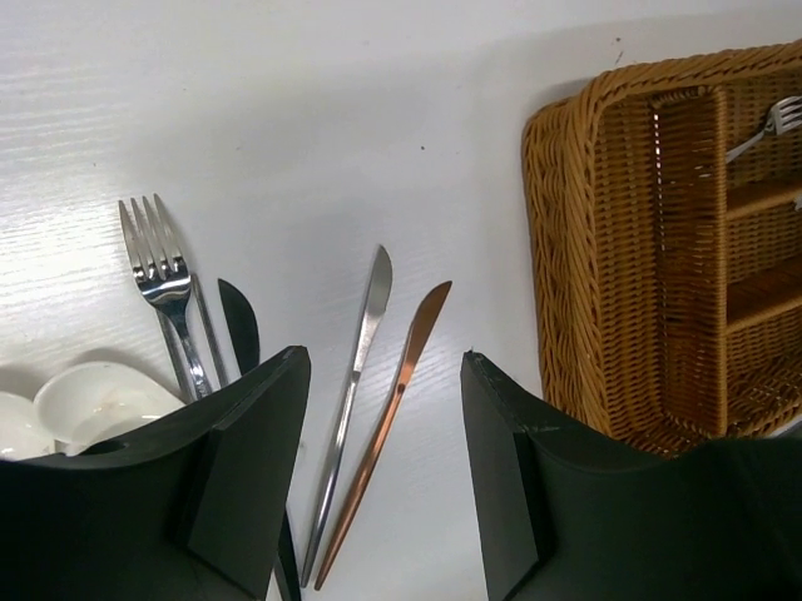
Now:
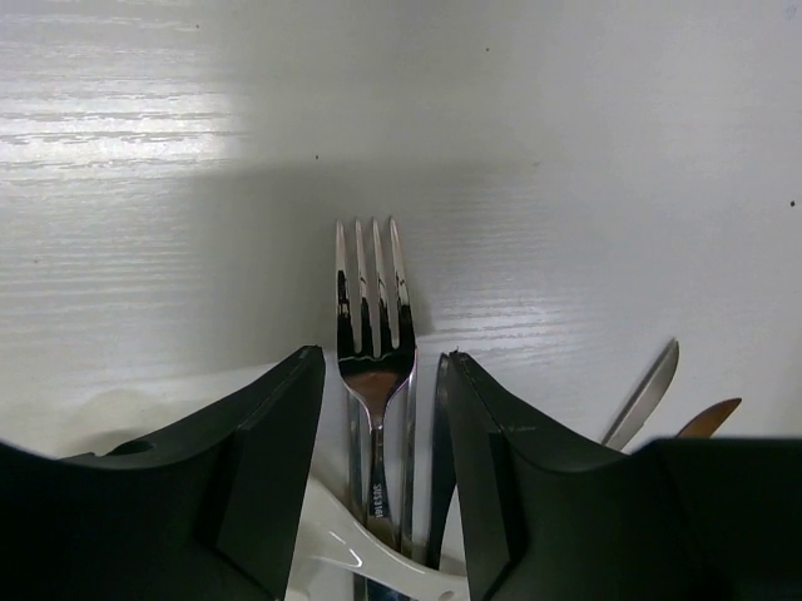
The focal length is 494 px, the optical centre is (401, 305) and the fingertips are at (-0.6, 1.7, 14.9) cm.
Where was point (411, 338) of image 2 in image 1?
[185, 266]
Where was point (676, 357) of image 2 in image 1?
[388, 261]
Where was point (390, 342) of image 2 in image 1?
[172, 270]
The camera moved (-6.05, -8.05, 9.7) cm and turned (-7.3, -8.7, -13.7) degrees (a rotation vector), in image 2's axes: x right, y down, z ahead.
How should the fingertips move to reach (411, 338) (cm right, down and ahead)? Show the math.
In image 1: (185, 266)
Lens distortion: small
With the camera's turn undone = (185, 266) rotated by (7.3, 8.7, 13.7) degrees = (287, 165)
Shift in y = 165 − 338 = -173 px
Pixels from centre = 165 − 305 = -140 px
Depth = (focal length × move down − pixels from centre × move ahead) ÷ shift = (494 × (-8.05) − (-140) × 9.7) ÷ (-173) = (-3976.7 − (-1358)) ÷ (-173) = -2618.7 ÷ (-173) = 15.1 cm
Right of the camera = (x − centre x) × depth ÷ focal length = (411 − 401) × 15.1 ÷ 494 = 0.3 cm
Down from the camera = (y − centre y) × depth ÷ focal length = (338 − 305) × 15.1 ÷ 494 = 1.0 cm
From the fingertips = (right, down, depth) − fingertips = (0.3, 1.0, 15.1) − (-0.6, 1.7, 14.9) = (0.9, -0.7, 0.2) cm
Would closing now pinch that exact spot? maybe
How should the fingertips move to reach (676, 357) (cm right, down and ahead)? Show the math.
In image 1: (388, 261)
Lens distortion: small
With the camera's turn undone = (388, 261) rotated by (7.3, 8.7, 13.7) degrees = (482, 203)
Shift in x = 482 − 676 = -194 px
Pixels from centre = 482 − 401 = 81 px
Depth = (focal length × move right − pixels from centre × move ahead) ÷ shift = (494 × (-6.05) − 81 × 9.7) ÷ (-194) = (-2988.7 − 785.7) ÷ (-194) = -3774.4 ÷ (-194) = 19.5 cm
Right of the camera ≈ 11.0 cm
Down from the camera ≈ 2.1 cm
From the fingertips = (right, down, depth) − fingertips = (11.0, 2.1, 19.5) − (-0.6, 1.7, 14.9) = (11.6, 0.4, 4.6) cm
Would closing now pinch that exact spot? no
